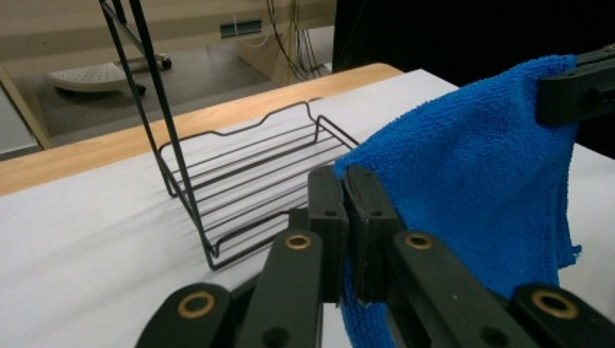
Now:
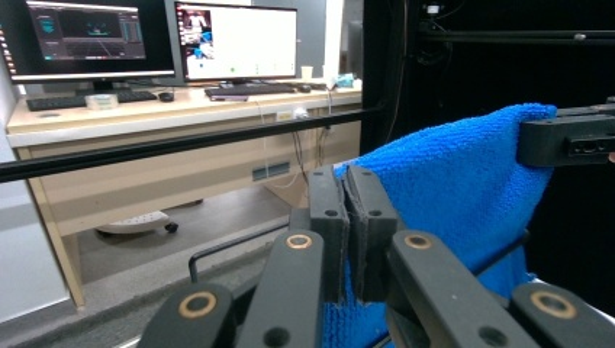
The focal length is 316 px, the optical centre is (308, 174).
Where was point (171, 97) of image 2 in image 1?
out of view
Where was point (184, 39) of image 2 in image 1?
out of view
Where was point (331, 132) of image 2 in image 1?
out of view
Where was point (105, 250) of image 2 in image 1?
[69, 107]
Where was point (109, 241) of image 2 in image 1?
[72, 100]
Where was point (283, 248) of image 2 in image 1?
on the gripper
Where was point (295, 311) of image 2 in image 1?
on the gripper
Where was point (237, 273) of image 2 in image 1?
hidden
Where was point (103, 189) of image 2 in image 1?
[49, 27]
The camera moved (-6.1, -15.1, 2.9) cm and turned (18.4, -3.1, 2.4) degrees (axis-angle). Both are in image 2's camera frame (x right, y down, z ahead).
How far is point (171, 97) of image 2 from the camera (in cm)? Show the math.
Match in image 1: out of view, so can't triangulate
Estimated depth ≈ 133.7 cm
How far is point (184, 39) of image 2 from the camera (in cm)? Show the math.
Match in image 1: out of view, so can't triangulate
Estimated depth ≈ 145.6 cm
